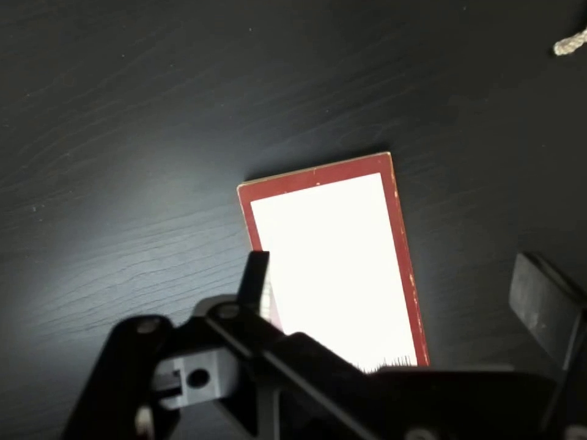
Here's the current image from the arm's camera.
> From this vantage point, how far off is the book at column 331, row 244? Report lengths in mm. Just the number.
330
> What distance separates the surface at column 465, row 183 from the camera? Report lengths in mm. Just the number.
313
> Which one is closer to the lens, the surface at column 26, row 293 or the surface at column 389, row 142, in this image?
surface at column 389, row 142
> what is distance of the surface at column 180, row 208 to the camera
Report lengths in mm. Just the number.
335
